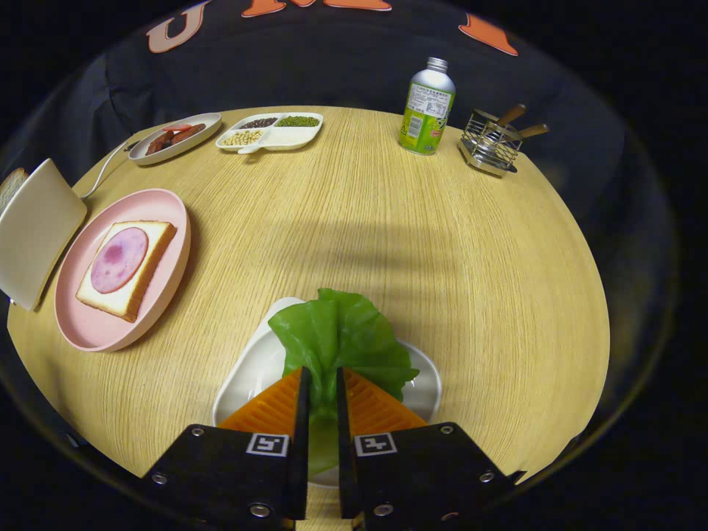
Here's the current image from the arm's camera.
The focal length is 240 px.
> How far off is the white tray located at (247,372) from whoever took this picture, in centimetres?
14.9 cm, roughly.
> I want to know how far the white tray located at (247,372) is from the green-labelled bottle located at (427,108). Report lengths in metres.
The distance is about 0.391 m.
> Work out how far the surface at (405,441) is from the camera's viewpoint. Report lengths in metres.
Roughly 0.061 m from the viewpoint.
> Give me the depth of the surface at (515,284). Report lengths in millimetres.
225 mm or so.
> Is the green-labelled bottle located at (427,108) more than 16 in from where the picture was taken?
Nope.
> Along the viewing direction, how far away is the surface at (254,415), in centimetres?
That's 8.0 cm.
